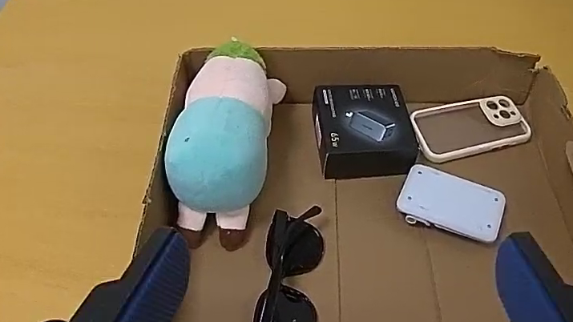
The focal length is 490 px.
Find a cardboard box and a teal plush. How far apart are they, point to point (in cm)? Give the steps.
Cardboard box: pixel (407, 299), depth ≈ 42.9 cm
Teal plush: pixel (215, 151), depth ≈ 41.7 cm
Difference in the image plane ≈ 22.1 cm
Depth difference = 42.9 − 41.7 = 1.2 cm
Total distance = √(difference in the image plane² + depth difference²) = √(22.1² + 1.2²) = 22.1 cm
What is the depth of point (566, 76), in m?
0.693
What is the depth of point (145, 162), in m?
0.522
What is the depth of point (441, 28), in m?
0.752
